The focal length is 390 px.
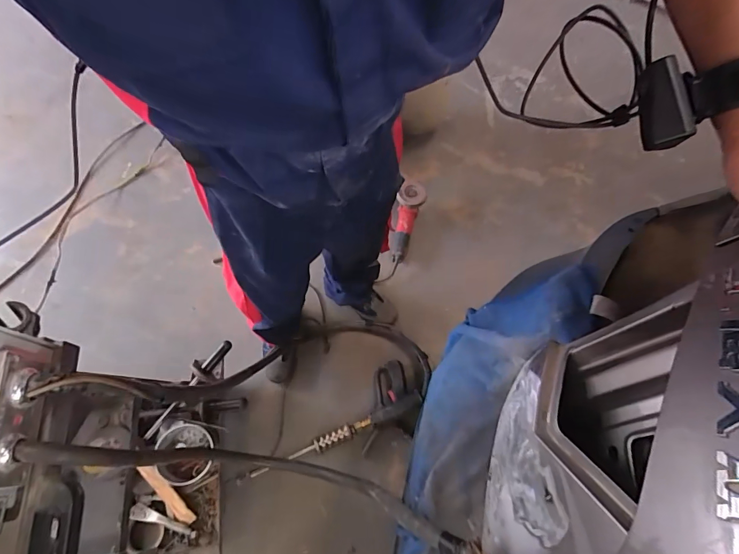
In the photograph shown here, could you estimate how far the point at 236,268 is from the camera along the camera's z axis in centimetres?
67.3

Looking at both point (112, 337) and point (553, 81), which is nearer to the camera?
point (112, 337)

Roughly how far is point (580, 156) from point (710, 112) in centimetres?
143.5

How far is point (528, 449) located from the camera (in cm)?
43.4

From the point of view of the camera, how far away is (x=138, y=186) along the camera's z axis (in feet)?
4.889

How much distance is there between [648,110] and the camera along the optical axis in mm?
339

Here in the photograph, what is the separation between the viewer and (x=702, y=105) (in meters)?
0.329

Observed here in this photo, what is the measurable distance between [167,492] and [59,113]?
64.45 inches

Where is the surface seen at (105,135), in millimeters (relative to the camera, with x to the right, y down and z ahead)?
(-1045, -559, 1551)

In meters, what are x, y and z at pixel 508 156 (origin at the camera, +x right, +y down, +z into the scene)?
(0.585, -0.503, 1.663)

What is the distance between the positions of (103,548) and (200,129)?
80.8 centimetres

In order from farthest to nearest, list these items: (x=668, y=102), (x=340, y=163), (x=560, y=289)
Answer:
(x=560, y=289) > (x=340, y=163) > (x=668, y=102)

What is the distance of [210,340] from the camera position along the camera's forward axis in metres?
1.260

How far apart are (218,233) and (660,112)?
54.3 centimetres

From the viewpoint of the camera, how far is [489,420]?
548 millimetres

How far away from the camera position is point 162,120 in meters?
0.323

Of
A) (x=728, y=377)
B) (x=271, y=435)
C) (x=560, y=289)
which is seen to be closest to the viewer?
(x=728, y=377)

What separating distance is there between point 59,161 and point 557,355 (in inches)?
79.29

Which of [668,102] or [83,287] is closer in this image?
[668,102]

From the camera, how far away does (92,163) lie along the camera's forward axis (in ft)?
4.965

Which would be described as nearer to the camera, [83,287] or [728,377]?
[728,377]

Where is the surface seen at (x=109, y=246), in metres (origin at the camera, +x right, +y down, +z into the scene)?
(-0.930, -0.108, 1.401)

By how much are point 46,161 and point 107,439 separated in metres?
1.420
